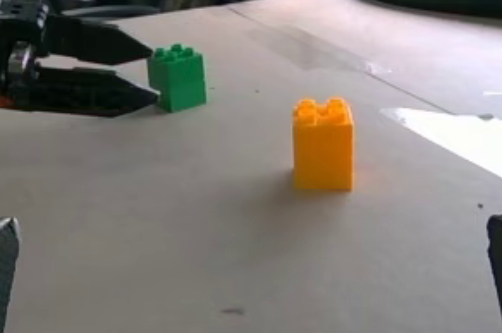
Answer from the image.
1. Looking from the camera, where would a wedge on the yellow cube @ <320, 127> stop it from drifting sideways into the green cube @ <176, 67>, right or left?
left
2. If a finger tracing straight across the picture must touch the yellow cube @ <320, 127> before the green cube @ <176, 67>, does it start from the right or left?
right
